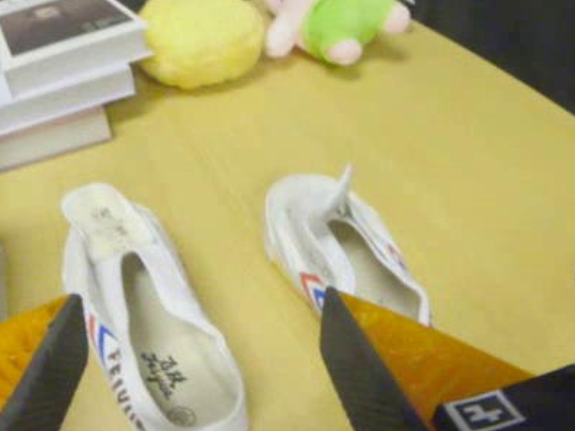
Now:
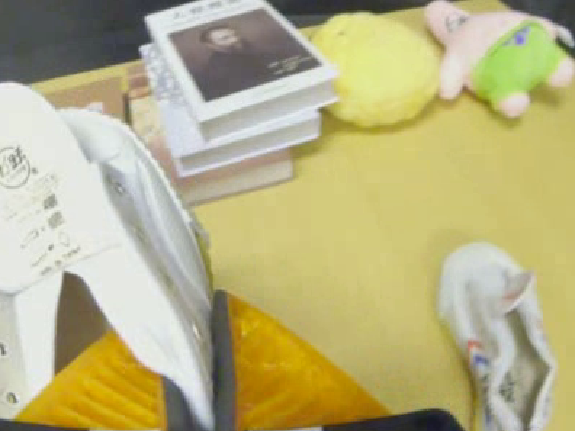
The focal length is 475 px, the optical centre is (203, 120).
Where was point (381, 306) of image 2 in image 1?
[202, 249]
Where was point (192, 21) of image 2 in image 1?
[22, 5]
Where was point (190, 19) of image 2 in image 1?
[22, 5]
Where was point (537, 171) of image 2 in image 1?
[381, 114]
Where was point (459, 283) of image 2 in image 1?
[281, 211]
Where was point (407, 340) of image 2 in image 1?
[235, 281]
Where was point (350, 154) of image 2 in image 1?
[174, 115]
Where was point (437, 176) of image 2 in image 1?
[265, 125]
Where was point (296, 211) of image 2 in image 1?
[113, 165]
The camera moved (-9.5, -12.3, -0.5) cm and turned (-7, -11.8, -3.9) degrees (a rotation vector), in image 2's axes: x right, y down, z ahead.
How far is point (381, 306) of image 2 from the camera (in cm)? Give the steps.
Same point in image 1: (202, 249)
Lens distortion: too large to triangulate
Depth ≈ 39.4 cm
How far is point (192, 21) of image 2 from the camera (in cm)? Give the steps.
Same point in image 1: (22, 5)
Lens distortion: too large to triangulate
Depth ≈ 65.3 cm
